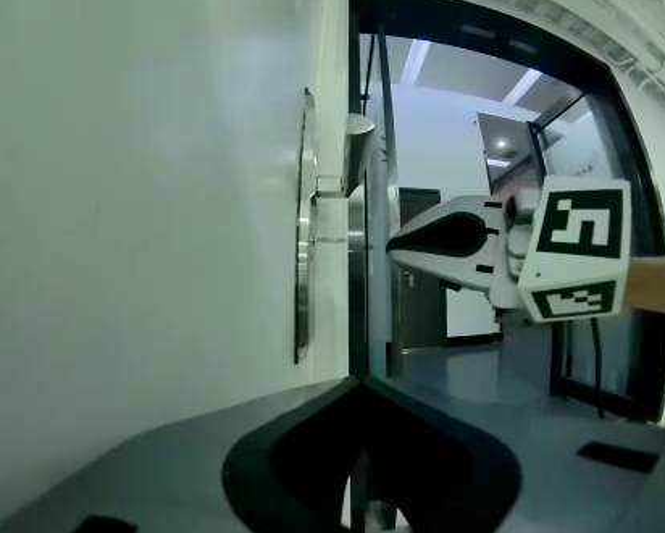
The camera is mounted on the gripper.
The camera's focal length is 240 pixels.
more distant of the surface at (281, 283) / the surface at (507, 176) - the surface at (507, 176)
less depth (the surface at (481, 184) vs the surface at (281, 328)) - the surface at (281, 328)
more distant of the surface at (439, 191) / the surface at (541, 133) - the surface at (439, 191)
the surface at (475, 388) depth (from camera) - 165 cm
